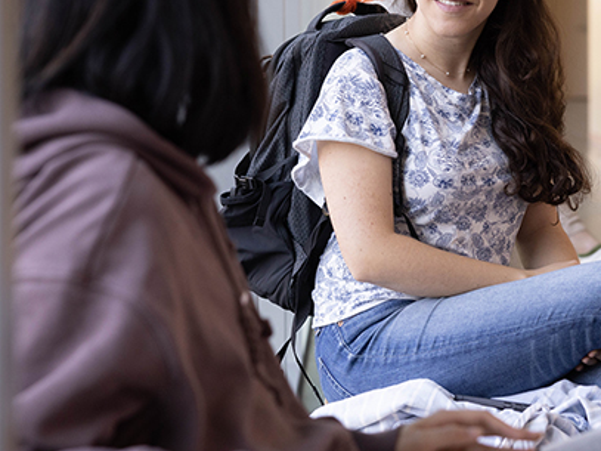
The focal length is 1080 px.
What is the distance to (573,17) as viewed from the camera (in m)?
19.4

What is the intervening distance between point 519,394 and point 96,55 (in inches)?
49.2

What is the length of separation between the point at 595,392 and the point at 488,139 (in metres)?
0.59

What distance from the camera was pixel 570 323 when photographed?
1.86 meters

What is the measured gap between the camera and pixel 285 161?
7.51ft

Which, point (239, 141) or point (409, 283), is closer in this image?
point (239, 141)

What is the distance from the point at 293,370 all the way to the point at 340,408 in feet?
6.27

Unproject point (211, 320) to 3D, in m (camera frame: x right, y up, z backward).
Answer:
(-0.08, -0.09, -0.98)

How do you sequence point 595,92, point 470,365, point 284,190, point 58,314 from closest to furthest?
point 58,314
point 470,365
point 284,190
point 595,92

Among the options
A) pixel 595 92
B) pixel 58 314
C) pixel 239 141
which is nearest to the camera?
pixel 58 314

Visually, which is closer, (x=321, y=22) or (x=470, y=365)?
(x=470, y=365)

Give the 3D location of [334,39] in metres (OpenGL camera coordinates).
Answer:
(0.07, 0.40, -2.33)

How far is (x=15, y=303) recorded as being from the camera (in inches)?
33.9

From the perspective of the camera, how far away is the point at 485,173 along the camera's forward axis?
2147mm

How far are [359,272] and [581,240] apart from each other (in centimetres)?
279

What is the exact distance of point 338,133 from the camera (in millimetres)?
2016

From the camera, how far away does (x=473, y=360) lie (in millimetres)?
1921

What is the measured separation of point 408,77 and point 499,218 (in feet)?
1.14

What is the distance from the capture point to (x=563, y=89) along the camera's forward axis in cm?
239

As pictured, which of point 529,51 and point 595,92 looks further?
point 595,92

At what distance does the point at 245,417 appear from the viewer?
39.4 inches

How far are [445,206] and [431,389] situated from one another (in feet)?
1.38

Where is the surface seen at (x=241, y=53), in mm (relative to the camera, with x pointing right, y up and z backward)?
(-57, 166, -1051)
